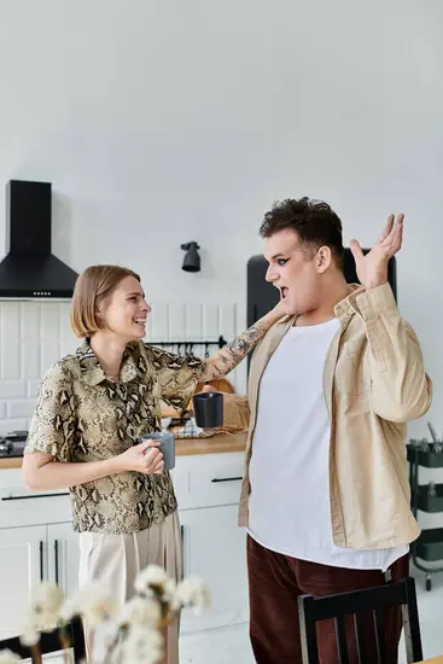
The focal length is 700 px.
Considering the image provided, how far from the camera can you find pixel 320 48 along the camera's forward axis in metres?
4.24

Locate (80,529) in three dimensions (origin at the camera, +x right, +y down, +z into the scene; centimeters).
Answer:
(-37, 52, 184)

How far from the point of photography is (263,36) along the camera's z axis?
4102 mm

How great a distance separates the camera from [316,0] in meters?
4.21

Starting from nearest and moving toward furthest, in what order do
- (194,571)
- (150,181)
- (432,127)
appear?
1. (194,571)
2. (150,181)
3. (432,127)

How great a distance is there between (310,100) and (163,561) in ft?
10.3

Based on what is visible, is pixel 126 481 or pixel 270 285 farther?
pixel 270 285

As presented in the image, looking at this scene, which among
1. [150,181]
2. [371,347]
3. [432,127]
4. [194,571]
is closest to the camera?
[371,347]

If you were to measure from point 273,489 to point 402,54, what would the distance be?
3488mm

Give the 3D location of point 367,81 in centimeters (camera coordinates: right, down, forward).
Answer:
(90, -154, 436)

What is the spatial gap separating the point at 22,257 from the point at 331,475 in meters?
2.18

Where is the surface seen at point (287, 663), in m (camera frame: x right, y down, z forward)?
(0.19, 0.96, 2.03)

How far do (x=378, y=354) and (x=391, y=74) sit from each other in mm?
3298

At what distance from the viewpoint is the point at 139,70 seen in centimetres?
380

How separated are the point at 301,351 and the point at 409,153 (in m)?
2.94

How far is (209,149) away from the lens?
3963mm

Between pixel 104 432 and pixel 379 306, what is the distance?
76cm

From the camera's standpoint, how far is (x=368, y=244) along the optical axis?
14.2 ft

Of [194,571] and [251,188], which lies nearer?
[194,571]

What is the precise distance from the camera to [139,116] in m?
3.81

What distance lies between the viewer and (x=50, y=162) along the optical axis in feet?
11.8

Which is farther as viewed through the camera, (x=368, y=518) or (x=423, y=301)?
(x=423, y=301)

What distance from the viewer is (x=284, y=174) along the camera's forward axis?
415cm
